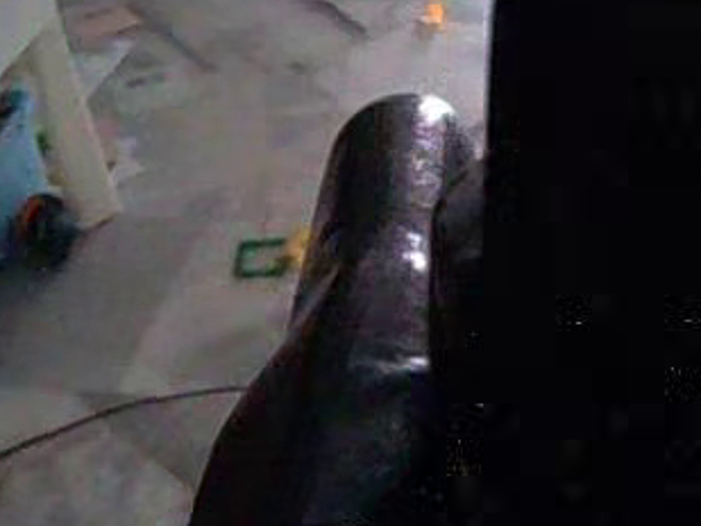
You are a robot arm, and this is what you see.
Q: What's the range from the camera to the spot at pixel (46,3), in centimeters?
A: 115.5
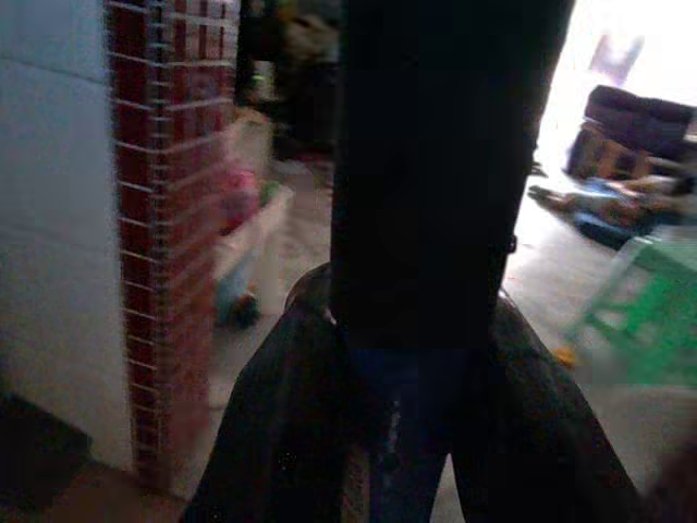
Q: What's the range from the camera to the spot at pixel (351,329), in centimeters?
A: 6.5
